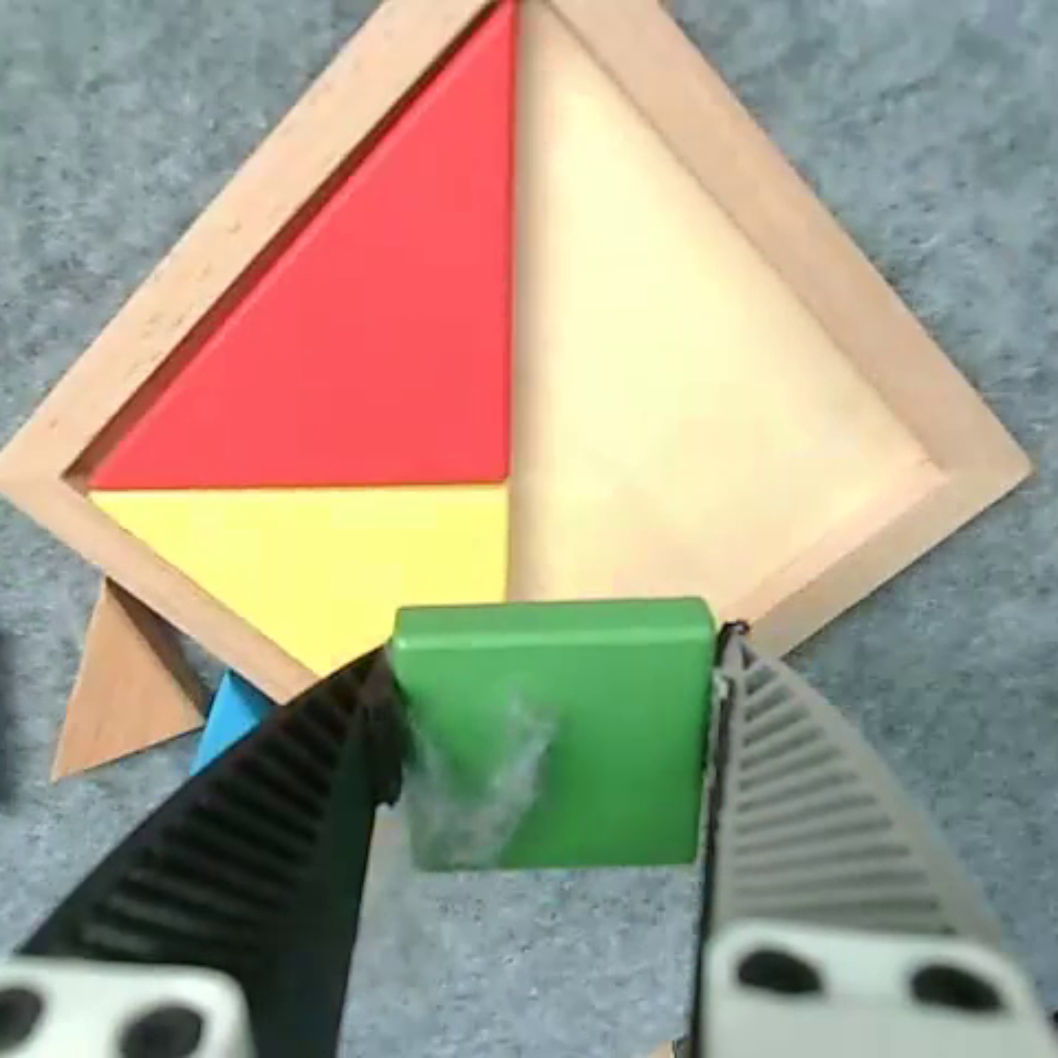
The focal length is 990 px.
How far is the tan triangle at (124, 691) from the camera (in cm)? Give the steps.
True size ≈ 2.2 cm
Opposite edges: (78, 679), (201, 712)
Size in the image = √((201 - 78)² + (712 - 679)²) = 127 px
Distance = focal length × true size / size in the image = 990 × 2.2 / 127 = 17.1 cm
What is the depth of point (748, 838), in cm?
9.0
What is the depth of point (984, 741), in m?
0.194
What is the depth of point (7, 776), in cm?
19.9
